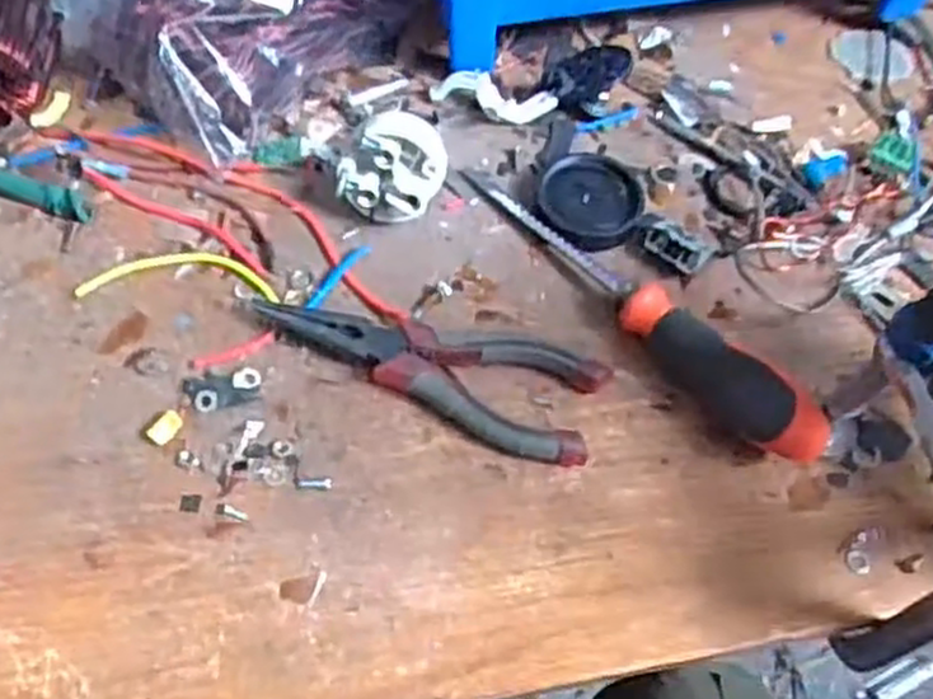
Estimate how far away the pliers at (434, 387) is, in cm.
40.7
